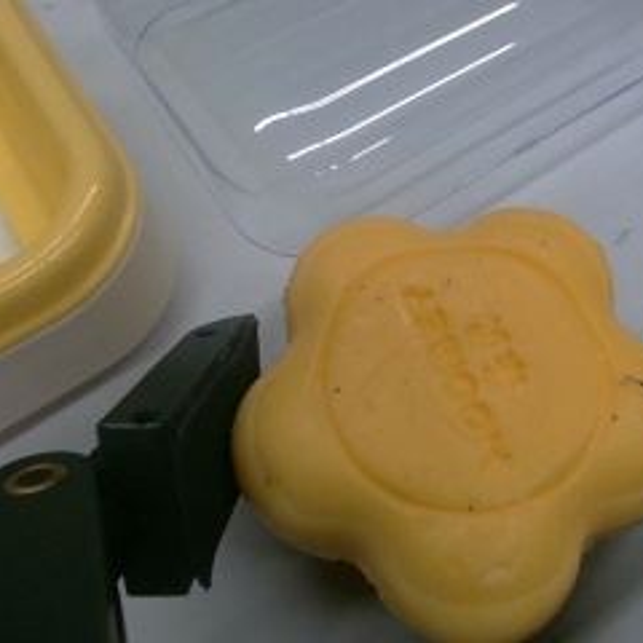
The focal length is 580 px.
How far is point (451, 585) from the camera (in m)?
0.059
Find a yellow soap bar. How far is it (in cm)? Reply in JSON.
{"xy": [467, 424], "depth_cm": 6.4}
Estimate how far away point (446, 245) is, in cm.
7.3
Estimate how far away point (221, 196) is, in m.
0.130
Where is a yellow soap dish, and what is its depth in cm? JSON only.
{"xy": [1, 274], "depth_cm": 8.1}
